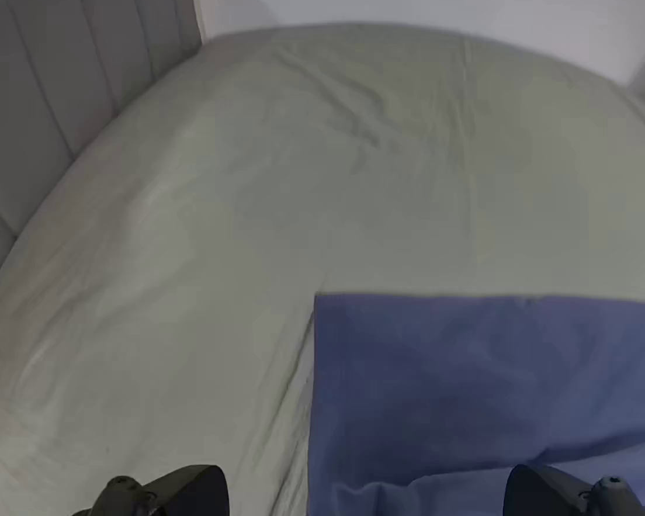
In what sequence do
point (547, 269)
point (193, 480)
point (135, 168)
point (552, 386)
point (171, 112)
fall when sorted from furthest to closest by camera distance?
point (171, 112)
point (135, 168)
point (547, 269)
point (552, 386)
point (193, 480)

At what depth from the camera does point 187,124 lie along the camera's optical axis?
1.397 ft

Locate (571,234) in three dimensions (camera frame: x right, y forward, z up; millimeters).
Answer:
(232, 257, 33)

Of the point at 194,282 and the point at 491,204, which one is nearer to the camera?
the point at 194,282

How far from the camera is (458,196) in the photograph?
11.36 inches

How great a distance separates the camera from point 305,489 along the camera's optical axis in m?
0.147

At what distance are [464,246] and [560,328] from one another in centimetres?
9.9

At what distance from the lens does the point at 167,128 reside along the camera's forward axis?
430 mm

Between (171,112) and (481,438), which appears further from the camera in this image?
(171,112)

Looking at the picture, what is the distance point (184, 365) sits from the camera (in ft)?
0.657

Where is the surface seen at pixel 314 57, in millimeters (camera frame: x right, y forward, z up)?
(-26, 576, 387)

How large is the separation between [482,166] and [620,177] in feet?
0.782

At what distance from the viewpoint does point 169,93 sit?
1.773ft

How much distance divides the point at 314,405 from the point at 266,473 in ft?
0.158

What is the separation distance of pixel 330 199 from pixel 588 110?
59.3 cm

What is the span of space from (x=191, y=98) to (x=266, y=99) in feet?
0.489

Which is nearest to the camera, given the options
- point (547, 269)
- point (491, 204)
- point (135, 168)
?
point (547, 269)

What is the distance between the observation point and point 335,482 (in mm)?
145

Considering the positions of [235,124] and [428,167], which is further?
[235,124]

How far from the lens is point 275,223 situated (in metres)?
0.277

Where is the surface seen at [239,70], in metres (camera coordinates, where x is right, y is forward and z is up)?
(-0.162, 0.567, 0.358)

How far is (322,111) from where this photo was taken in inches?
16.01

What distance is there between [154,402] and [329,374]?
0.381 feet
